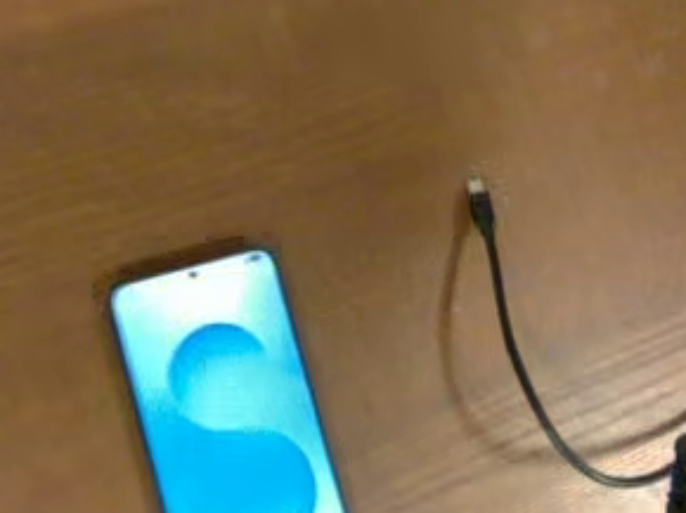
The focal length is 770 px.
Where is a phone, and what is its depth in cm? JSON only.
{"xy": [254, 507], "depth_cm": 32.6}
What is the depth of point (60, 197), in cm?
33.4
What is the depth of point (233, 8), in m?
0.372
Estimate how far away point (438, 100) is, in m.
0.394
